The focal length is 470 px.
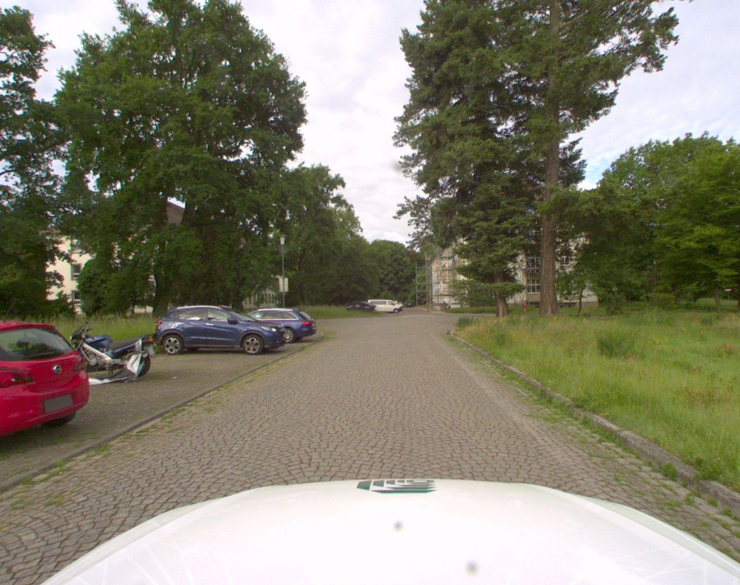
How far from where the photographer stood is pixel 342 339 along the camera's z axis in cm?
2214

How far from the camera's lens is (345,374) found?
1029 cm

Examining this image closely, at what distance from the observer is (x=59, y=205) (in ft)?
86.6

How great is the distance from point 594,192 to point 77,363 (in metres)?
20.0

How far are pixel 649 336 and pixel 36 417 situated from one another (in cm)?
1427

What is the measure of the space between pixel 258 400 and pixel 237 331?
26.6 feet

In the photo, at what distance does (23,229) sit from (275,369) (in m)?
17.7

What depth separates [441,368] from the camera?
1117 centimetres

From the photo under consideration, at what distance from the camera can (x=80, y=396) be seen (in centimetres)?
632

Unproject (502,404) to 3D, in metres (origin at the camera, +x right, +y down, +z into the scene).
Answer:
(2.07, 1.73, 7.25)

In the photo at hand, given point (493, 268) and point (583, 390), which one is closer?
point (583, 390)

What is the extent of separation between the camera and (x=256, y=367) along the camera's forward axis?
40.6 feet

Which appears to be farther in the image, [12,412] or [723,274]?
[723,274]

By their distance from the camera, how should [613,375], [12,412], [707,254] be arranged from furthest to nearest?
[707,254], [613,375], [12,412]

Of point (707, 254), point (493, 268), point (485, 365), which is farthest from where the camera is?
point (707, 254)

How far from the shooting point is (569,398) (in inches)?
272

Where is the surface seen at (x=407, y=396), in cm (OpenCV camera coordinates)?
(62, 167, 761)

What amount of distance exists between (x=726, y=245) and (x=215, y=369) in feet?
100

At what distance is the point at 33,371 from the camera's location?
566 cm

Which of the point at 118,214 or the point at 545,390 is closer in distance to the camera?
the point at 545,390

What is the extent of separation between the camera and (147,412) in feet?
23.7

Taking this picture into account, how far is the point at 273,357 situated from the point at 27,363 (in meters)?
9.49

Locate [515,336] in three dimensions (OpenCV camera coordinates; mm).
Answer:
(4770, 1417, 15211)
